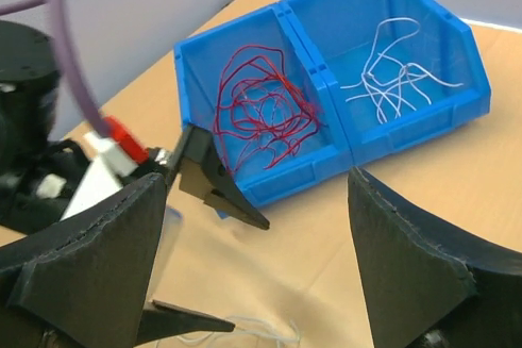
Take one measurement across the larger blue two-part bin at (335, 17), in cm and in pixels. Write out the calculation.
Real span ≈ 14.8 cm
Opposite edges: (327, 84), (461, 20)
Span in pixels = √((461 - 327)² + (84 - 20)²) = 148 px
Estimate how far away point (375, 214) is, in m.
0.111
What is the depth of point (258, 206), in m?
0.469
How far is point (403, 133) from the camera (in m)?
0.425
